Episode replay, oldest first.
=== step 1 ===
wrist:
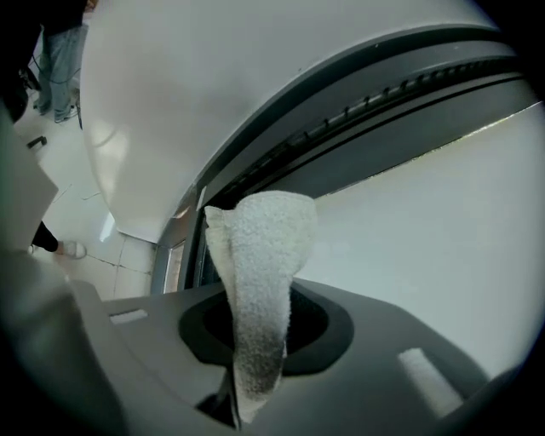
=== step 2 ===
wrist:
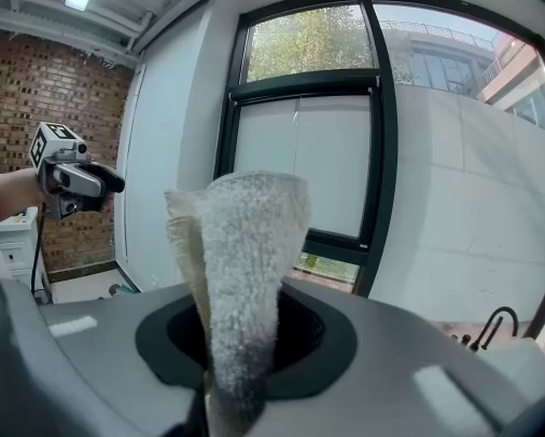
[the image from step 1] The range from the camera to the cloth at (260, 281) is 7.2 centimeters.
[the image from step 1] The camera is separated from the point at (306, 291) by 7.5 centimeters.
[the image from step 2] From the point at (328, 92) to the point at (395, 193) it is 53.2 centimeters.
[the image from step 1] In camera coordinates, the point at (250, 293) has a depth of 7.0 centimeters.
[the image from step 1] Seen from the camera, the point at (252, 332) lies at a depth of 6.4 centimeters.
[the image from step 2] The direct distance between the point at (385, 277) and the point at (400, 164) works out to 45.6 centimeters.
